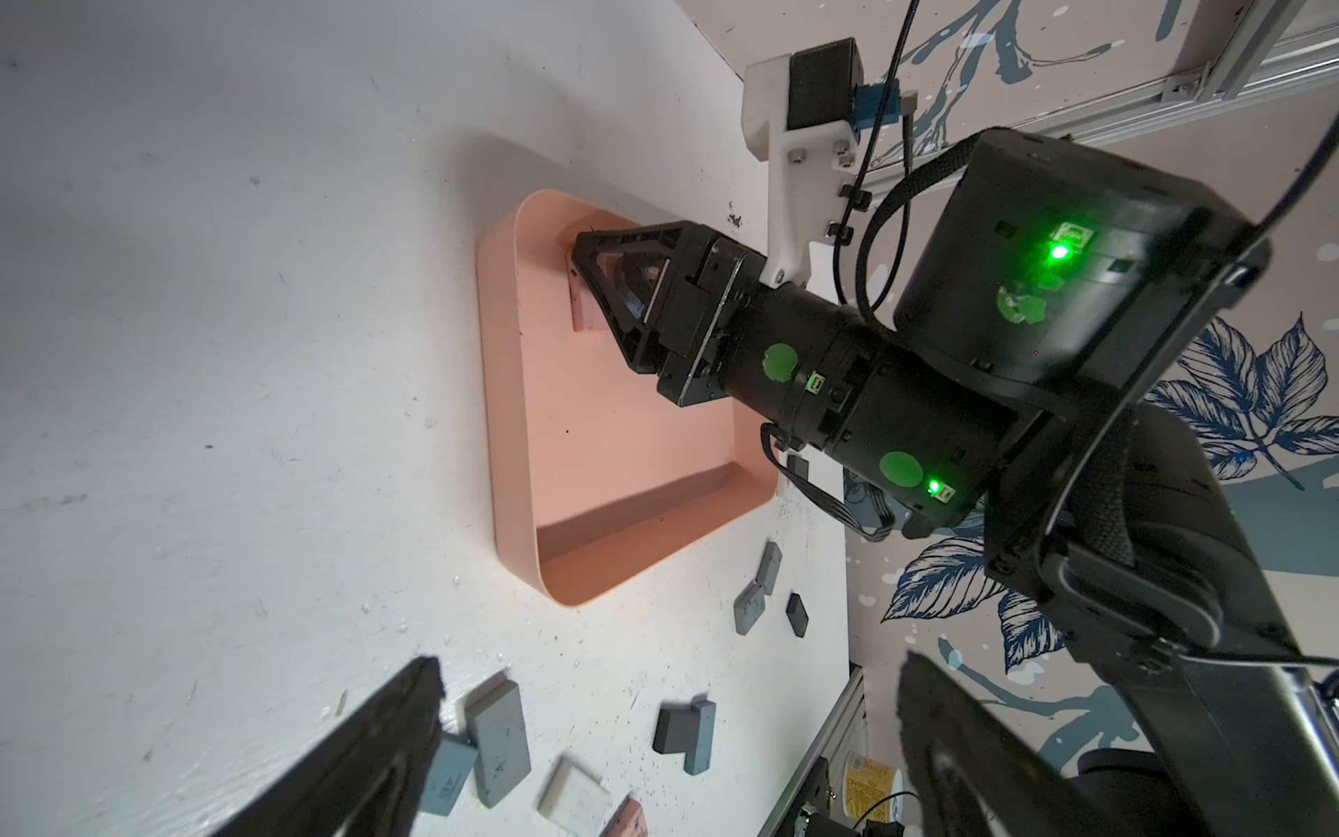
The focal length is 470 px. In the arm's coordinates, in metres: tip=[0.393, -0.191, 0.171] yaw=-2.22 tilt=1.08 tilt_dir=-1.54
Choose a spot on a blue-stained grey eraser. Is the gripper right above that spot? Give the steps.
Blue-stained grey eraser: pixel (495, 719)
Going straight down, the gripper lands at: (343, 579)
Offset right in the picture ≈ 0.066 m
Offset up in the picture ≈ -0.072 m
Picture right, in the arm's axes = (cos(yaw), sin(yaw)) = (cos(-2.22), sin(-2.22)) = (-0.605, -0.797)
Picture up, in the arm's axes = (-sin(yaw), cos(yaw)) = (0.797, -0.605)
Move = offset right * picture right + offset up * picture up = 0.066 * (-0.605, -0.797) + (-0.072) * (0.797, -0.605) = (-0.097, -0.009) m
New position = tip + move = (0.393, -0.191) + (-0.097, -0.009) = (0.296, -0.200) m
Distance to move = sqrt((-0.097)^2 + (-0.009)^2) = 0.097 m
Lined up (within 0.02 m)? 0.097 >= 0.02, so no
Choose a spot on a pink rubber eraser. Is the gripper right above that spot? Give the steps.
Pink rubber eraser: pixel (630, 809)
Going straight down, the gripper lands at: (343, 579)
Offset right in the picture ≈ 0.174 m
Offset up in the picture ≈ -0.167 m
Picture right, in the arm's axes = (cos(yaw), sin(yaw)) = (cos(-2.22), sin(-2.22)) = (-0.605, -0.797)
Picture up, in the arm's axes = (-sin(yaw), cos(yaw)) = (0.797, -0.605)
Move = offset right * picture right + offset up * picture up = 0.174 * (-0.605, -0.797) + (-0.167) * (0.797, -0.605) = (-0.238, -0.038) m
New position = tip + move = (0.393, -0.191) + (-0.238, -0.038) = (0.155, -0.229) m
Distance to move = sqrt((-0.238)^2 + (-0.038)^2) = 0.241 m
Lined up (within 0.02 m)? 0.241 >= 0.02, so no
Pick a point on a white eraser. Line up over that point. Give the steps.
White eraser: pixel (574, 803)
Going straight down, the gripper lands at: (343, 579)
Offset right in the picture ≈ 0.119 m
Offset up in the picture ≈ -0.134 m
Picture right, in the arm's axes = (cos(yaw), sin(yaw)) = (cos(-2.22), sin(-2.22)) = (-0.605, -0.797)
Picture up, in the arm's axes = (-sin(yaw), cos(yaw)) = (0.797, -0.605)
Move = offset right * picture right + offset up * picture up = 0.119 * (-0.605, -0.797) + (-0.134) * (0.797, -0.605) = (-0.179, -0.014) m
New position = tip + move = (0.393, -0.191) + (-0.179, -0.014) = (0.214, -0.205) m
Distance to move = sqrt((-0.179)^2 + (-0.014)^2) = 0.180 m
Lined up before the move (within 0.02 m)? 0.180 >= 0.02, so no
